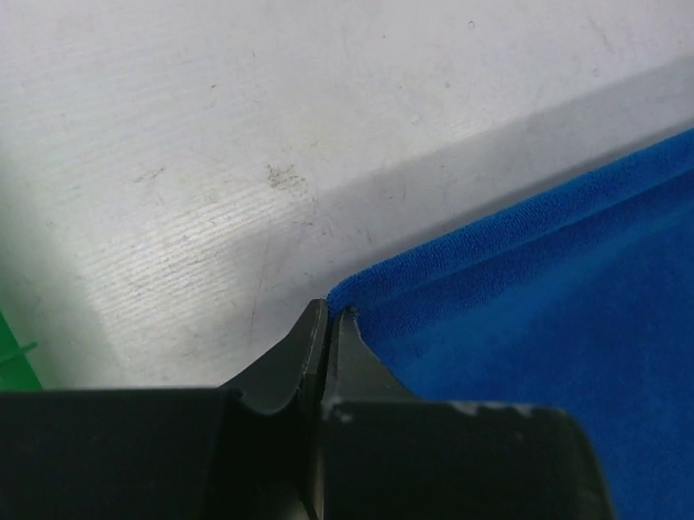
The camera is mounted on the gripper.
The depth at the surface at (198, 17) is 21.7 cm.
The camera's distance to the surface at (297, 151) comes out to 22.8 cm.
The surface at (528, 391) lies at roughly 24.8 cm from the camera.
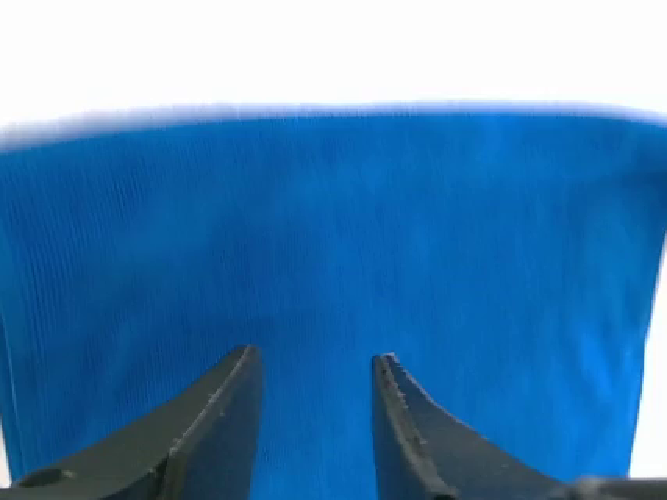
The depth at the surface at (633, 236) is 30.4 cm.
The camera's distance to the surface at (663, 257) comes out to 32.9 cm.
The surface at (125, 363) lies at roughly 17.4 cm from the camera.
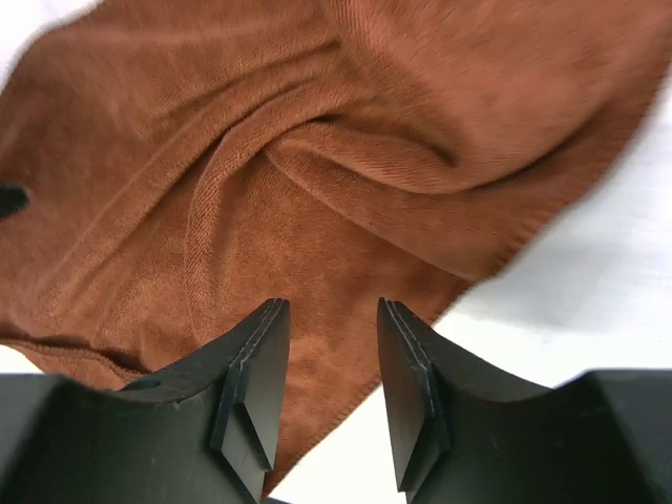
The depth at the surface at (246, 471) is 8.3 cm.
The camera's distance to the surface at (521, 274) comes out to 16.9 cm.
The surface at (434, 248) lies at roughly 16.7 cm from the camera.
